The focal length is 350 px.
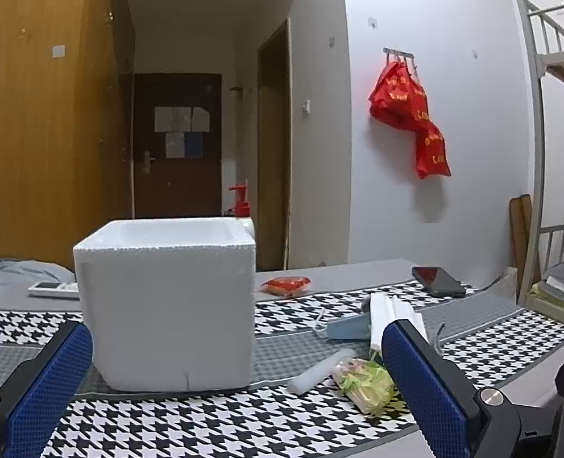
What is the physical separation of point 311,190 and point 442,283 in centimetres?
148.2

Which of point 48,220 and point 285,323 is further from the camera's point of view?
point 48,220

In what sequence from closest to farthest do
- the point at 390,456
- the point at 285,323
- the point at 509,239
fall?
the point at 390,456 → the point at 285,323 → the point at 509,239

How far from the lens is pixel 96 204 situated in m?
1.836

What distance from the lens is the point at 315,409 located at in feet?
1.052

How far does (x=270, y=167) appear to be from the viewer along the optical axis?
3.082 meters

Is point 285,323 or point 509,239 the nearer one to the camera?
point 285,323

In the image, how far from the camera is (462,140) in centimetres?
183.5

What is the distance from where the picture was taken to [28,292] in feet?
1.736

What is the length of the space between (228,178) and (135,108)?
4.540 feet

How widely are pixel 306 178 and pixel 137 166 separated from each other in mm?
2415

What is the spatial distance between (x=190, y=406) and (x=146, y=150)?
3866mm

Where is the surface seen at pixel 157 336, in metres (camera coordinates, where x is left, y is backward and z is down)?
(0.119, -0.314, 0.105)

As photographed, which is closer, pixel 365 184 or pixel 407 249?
pixel 365 184

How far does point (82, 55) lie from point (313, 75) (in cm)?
129.1

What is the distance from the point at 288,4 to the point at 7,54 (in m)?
1.891

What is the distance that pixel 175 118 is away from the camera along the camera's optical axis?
148.42 inches

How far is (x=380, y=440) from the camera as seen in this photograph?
27.0cm

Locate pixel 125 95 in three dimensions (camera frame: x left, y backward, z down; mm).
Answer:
(1526, -3057, -1336)

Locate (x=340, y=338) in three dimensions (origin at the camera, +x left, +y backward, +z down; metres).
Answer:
(-0.083, -0.465, 0.151)

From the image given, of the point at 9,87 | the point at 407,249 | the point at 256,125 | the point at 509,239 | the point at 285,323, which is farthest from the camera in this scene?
the point at 256,125

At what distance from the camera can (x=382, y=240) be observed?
1.751 meters

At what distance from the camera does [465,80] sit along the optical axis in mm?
1789
